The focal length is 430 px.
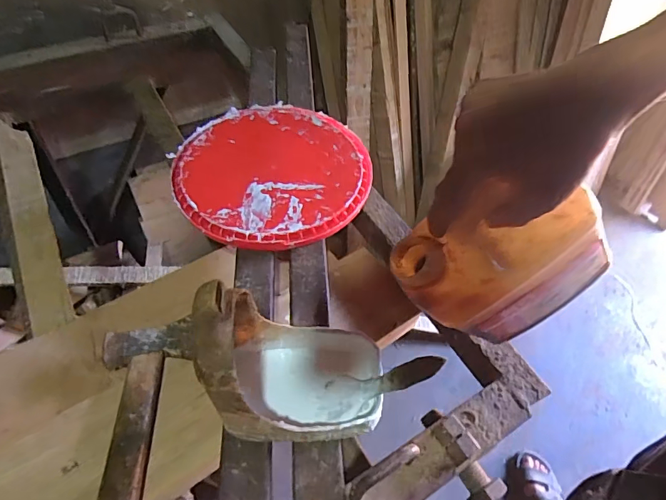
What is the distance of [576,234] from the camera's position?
0.34 metres

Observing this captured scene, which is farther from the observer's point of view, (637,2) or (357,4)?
(637,2)

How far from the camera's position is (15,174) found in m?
0.76

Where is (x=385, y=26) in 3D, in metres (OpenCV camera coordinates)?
(0.135, -0.578, 1.125)

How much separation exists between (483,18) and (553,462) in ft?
4.10

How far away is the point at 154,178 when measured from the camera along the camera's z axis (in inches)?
50.42

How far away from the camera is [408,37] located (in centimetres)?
125.2

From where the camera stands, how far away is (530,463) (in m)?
1.17

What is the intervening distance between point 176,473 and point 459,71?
131.8cm

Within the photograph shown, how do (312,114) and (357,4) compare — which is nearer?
(312,114)

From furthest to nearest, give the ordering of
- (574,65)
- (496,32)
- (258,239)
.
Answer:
(496,32) → (258,239) → (574,65)

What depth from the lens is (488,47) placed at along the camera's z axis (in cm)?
132.9

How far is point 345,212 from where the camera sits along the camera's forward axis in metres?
0.61

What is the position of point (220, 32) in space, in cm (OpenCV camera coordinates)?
(-24.5, -47.3, 94.8)

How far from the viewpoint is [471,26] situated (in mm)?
1248

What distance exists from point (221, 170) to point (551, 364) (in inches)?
49.53

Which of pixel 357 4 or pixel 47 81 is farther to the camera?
pixel 357 4

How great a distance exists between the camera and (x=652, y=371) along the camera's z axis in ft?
4.54

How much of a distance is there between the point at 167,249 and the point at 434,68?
101.7cm

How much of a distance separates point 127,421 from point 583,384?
53.83 inches

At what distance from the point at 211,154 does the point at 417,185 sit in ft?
3.09

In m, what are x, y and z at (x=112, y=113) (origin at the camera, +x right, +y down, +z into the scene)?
(-0.554, -0.344, 1.095)

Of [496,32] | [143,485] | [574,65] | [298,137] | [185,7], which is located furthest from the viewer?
[496,32]
